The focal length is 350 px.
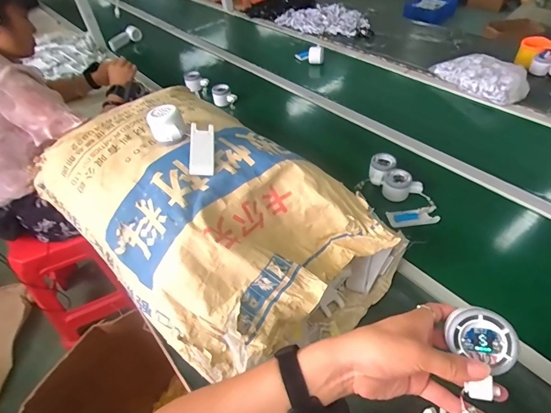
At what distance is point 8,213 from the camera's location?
3.876ft

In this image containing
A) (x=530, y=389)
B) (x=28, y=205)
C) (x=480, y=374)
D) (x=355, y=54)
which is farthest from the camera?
(x=355, y=54)

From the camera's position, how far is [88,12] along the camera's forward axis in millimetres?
1562

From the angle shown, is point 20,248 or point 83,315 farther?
point 83,315

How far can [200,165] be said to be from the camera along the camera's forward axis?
1.910ft

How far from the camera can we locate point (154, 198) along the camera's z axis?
566 millimetres

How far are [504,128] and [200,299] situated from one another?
3.690ft

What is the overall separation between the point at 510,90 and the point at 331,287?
34.44 inches

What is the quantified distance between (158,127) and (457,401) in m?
0.586

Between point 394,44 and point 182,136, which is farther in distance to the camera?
point 394,44

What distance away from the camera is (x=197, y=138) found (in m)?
0.604

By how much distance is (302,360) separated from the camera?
34.1cm

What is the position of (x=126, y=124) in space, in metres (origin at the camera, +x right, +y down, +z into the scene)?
(-0.310, -0.171, 0.727)

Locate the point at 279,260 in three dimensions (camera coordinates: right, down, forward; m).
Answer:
(0.006, 0.080, 0.522)

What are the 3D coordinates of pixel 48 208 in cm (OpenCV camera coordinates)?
(-75.7, 0.8, 116.9)

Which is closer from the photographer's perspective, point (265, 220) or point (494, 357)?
point (494, 357)

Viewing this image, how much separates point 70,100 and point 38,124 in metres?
0.332

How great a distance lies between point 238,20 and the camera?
1981 mm

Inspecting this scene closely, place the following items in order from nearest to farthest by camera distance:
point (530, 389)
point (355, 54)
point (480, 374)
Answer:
point (480, 374) → point (530, 389) → point (355, 54)

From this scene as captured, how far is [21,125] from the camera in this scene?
41.58 inches

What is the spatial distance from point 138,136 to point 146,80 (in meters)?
0.758

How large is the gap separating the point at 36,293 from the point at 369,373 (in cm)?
149.0

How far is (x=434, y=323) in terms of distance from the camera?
0.370m
